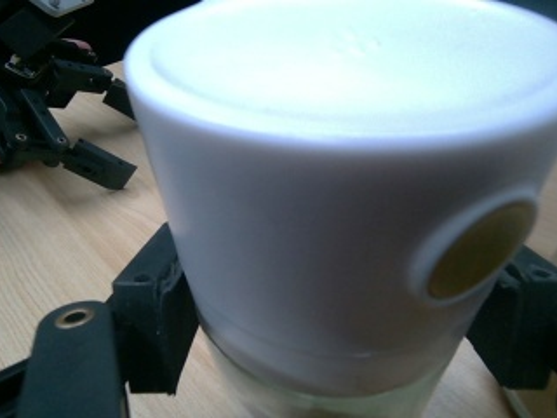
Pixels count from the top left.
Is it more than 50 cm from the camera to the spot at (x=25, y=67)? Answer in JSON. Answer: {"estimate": false}
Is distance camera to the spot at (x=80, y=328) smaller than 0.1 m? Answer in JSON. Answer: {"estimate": true}
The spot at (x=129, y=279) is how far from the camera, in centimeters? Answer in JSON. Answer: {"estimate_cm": 6.9}
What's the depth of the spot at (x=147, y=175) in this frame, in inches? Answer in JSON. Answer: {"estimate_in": 11.3}
